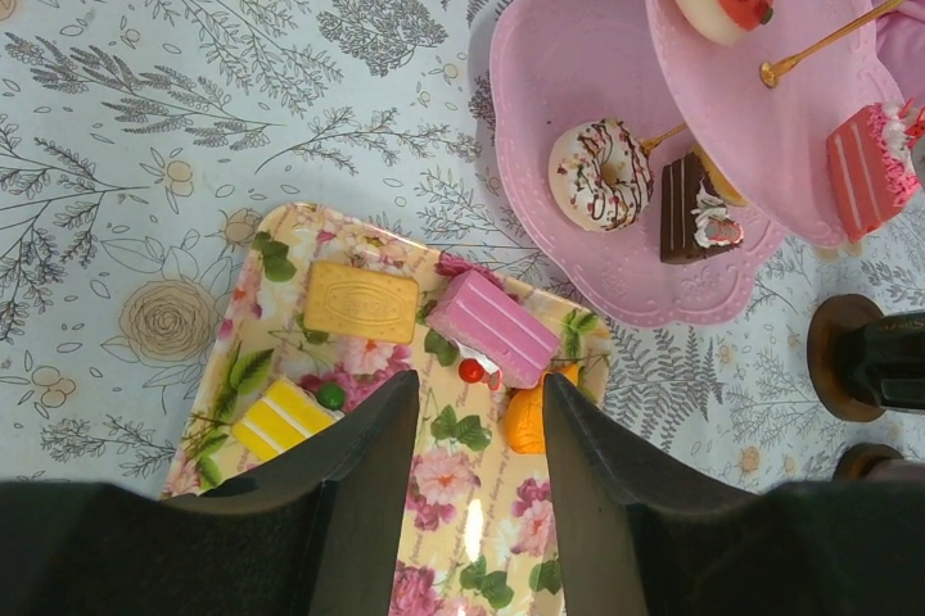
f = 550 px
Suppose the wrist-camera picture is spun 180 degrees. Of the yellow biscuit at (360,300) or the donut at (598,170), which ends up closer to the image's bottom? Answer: the donut
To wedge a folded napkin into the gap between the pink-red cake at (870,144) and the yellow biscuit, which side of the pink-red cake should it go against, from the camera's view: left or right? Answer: left
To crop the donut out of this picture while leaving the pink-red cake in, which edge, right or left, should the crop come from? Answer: left
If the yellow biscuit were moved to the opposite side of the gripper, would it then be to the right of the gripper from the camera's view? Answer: yes
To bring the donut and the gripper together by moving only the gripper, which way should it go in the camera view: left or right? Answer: right
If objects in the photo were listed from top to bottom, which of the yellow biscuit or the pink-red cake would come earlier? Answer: the pink-red cake
